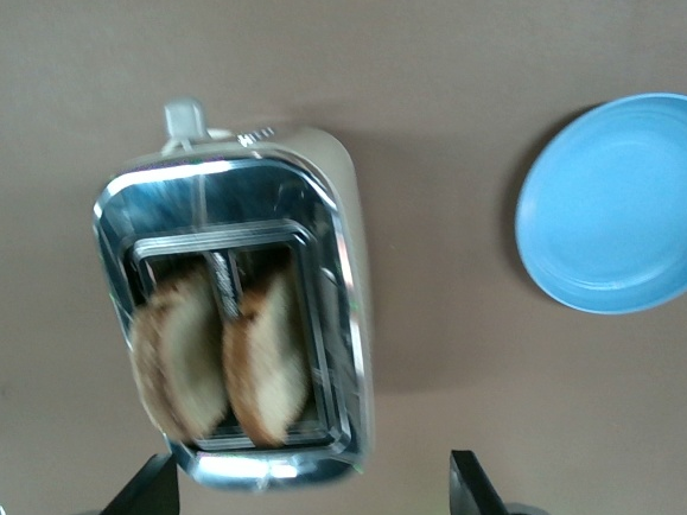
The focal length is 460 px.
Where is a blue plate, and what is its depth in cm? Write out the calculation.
Pixel: (619, 210)
Opposite edges: (618, 100), (618, 312)
Apparent size = 312 − 100 = 212 px
True size ≈ 19.7 cm
Distance from the camera = focal length × true size / apparent size = 460 × 19.7 / 212 = 42.7 cm
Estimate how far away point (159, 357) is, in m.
0.250
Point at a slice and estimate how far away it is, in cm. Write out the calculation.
Pixel: (177, 330)
Opposite edges: (171, 279), (184, 442)
Apparent size = √((184 − 171)² + (442 − 279)²) = 164 px
True size ≈ 10.1 cm
Distance from the camera = focal length × true size / apparent size = 460 × 10.1 / 164 = 28.3 cm
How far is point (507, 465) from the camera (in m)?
0.556
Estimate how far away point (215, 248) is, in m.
0.267
